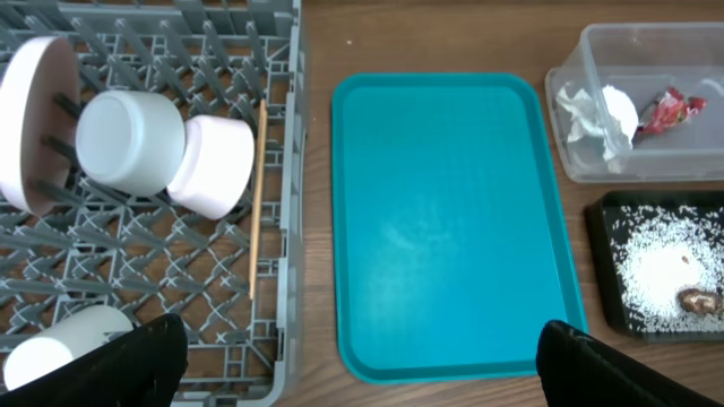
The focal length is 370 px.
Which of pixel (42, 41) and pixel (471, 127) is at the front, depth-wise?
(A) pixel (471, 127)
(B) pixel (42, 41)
B

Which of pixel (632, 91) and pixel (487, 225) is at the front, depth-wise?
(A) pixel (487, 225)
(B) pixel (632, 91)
A

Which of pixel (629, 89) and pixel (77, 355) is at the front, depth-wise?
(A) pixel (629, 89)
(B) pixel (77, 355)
B

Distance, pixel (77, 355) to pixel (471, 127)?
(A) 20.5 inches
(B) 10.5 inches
A

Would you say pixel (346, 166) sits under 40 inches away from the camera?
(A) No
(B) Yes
B

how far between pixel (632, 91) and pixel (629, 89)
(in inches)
0.2 inches

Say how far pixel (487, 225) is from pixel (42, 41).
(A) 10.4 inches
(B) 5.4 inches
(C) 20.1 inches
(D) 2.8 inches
C

